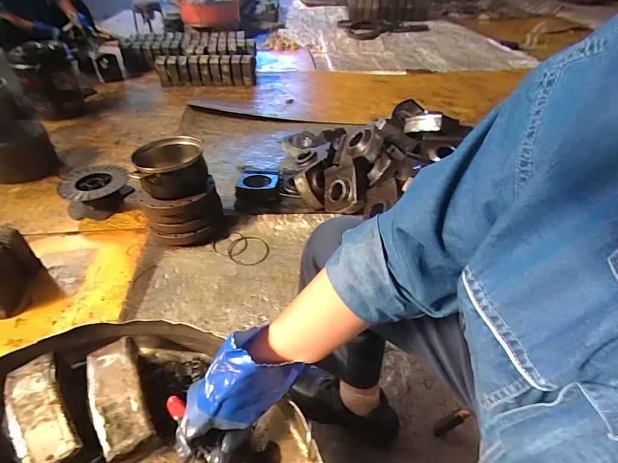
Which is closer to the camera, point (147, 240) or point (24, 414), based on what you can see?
point (24, 414)

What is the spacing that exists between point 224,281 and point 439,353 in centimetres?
78.8

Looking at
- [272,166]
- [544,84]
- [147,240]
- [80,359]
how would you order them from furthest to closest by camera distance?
[272,166]
[147,240]
[80,359]
[544,84]

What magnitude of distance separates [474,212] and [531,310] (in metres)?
0.079

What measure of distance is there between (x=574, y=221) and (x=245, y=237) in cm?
115.6

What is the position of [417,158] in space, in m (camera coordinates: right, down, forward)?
(0.420, -0.286, 1.381)

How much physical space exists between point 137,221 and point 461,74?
6.911 ft

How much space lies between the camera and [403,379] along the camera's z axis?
0.900 m

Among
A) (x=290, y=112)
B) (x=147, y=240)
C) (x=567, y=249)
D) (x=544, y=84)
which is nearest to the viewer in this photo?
(x=567, y=249)

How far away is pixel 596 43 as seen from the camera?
0.216 meters

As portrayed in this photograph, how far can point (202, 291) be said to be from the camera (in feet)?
3.673

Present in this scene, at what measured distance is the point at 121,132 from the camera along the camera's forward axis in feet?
6.816

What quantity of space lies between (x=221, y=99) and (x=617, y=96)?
2.629 metres

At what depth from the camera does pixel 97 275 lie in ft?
3.956

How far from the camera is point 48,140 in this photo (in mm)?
1838

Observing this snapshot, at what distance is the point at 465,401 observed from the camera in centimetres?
49.9

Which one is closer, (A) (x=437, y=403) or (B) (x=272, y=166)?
(A) (x=437, y=403)

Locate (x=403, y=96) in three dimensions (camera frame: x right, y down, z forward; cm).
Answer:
(69.5, -98.7, 260.1)

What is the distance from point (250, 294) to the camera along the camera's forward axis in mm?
1111

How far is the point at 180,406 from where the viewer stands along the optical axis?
0.461m

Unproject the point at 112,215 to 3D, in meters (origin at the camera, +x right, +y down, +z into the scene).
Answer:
(-0.793, -0.064, 1.433)

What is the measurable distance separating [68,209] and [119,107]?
4.220 ft
